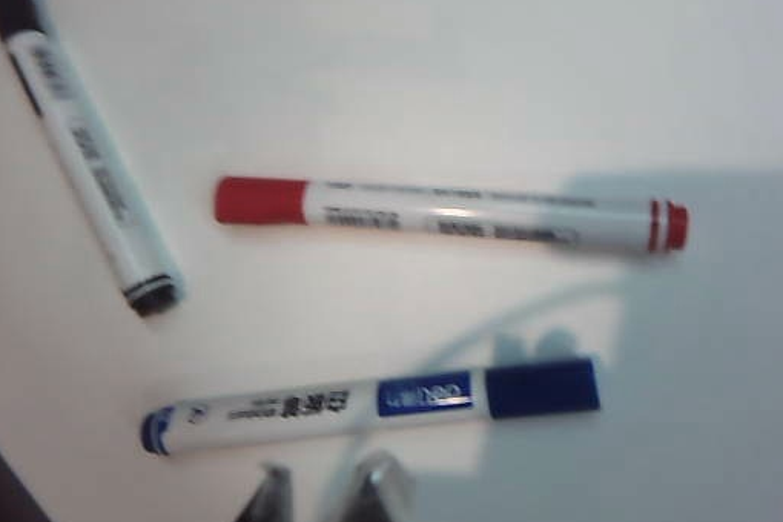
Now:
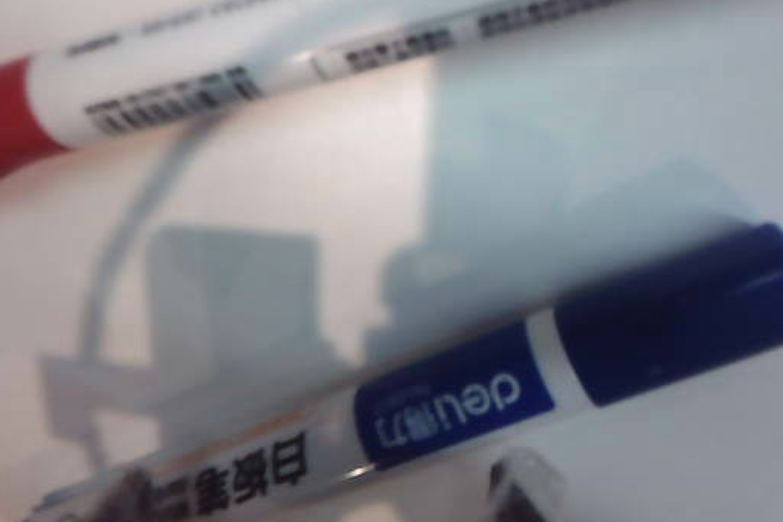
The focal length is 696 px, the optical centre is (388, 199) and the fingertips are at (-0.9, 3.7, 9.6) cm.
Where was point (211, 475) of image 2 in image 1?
[292, 398]
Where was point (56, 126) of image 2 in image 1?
[308, 212]
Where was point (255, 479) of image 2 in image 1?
[316, 405]
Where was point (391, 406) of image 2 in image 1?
[395, 387]
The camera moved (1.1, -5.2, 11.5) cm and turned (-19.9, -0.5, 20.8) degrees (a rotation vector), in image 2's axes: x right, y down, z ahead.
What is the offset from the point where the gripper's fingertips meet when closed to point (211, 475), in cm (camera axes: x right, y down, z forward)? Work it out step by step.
In image 1: (292, 398)
Lens distortion: small
With the camera's turn undone = (292, 398) rotated by (19.9, 0.5, -20.8) degrees = (333, 175)
Shift in y = 175 - 475 = -300 px
Pixels from centre = 175 - 199 = -24 px
Depth = (focal length * move down - pixels from centre * move ahead) / shift = (696 * (-5.2) - (-24) * 11.5) / (-300) = (-3619.2 - (-276)) / (-300) = -3343.2 / (-300) = 11.1 cm
Right of the camera = (x - centre x) * depth / focal length = (211 - 388) * 11.1 / 696 = -2.8 cm
Down from the camera = (y - centre y) * depth / focal length = (475 - 199) * 11.1 / 696 = 4.4 cm
Offset = (right, down, depth) - fingertips = (-2.8, 4.4, 11.1) - (-0.9, 3.7, 9.6) = (-1.9, 0.7, 1.5) cm
Between the fingers? maybe
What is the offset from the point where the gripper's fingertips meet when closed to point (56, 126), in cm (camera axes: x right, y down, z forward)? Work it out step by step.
In image 1: (308, 212)
Lens distortion: small
With the camera's turn undone = (308, 212) rotated by (19.9, 0.5, -20.8) degrees = (276, -4)
Shift in x = 276 - 56 = 220 px
Pixels from centre = 276 - 388 = -112 px
Depth = (focal length * move right - pixels from centre * move ahead) / shift = (696 * 1.1 - (-112) * 11.5) / 220 = (765.6 - (-1288)) / 220 = 2053.6 / 220 = 9.3 cm
Right of the camera = (x - centre x) * depth / focal length = (56 - 388) * 9.3 / 696 = -4.4 cm
Down from the camera = (y - centre y) * depth / focal length = (126 - 199) * 9.3 / 696 = -1.0 cm
Offset = (right, down, depth) - fingertips = (-4.4, -1.0, 9.3) - (-0.9, 3.7, 9.6) = (-3.5, -4.7, -0.3) cm
Between the fingers? no
